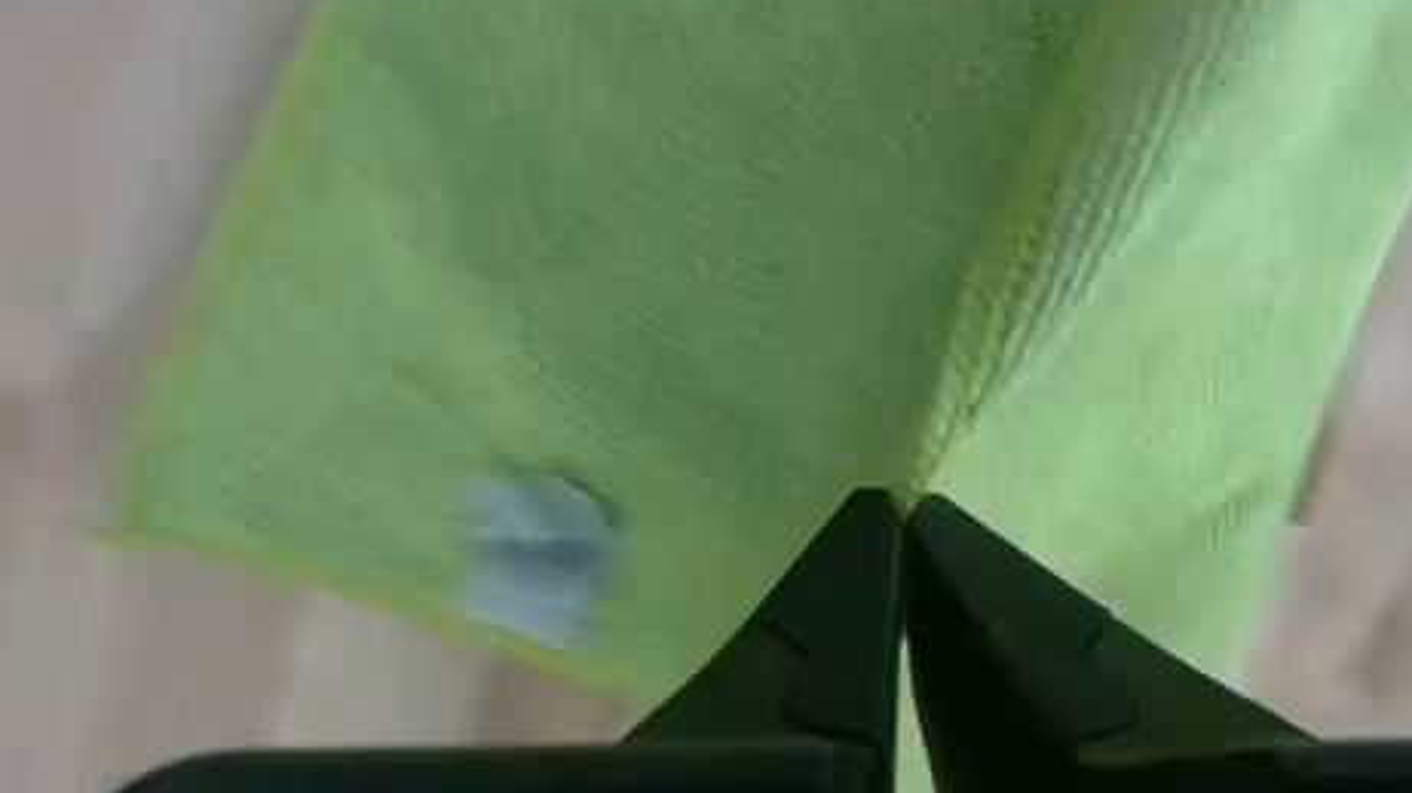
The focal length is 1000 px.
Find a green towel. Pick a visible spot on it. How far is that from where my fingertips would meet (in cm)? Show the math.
Where the fingertips would meet: at (925, 537), depth ≈ 10.9 cm
Green towel: at (843, 151), depth ≈ 15.9 cm
Ahead = object depth - fingertip depth = 15.9 - 10.9 = 5.0 cm
Right of the fingertips ≈ -0.8 cm
Down from the fingertips ≈ -5.3 cm
Straight-line distance = √(ahead² + right² + down²) = √(5.0² + (-0.8)² + (-5.3)²) = 7.3 cm
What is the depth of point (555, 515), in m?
0.160
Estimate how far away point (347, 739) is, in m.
0.166
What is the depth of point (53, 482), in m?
0.150
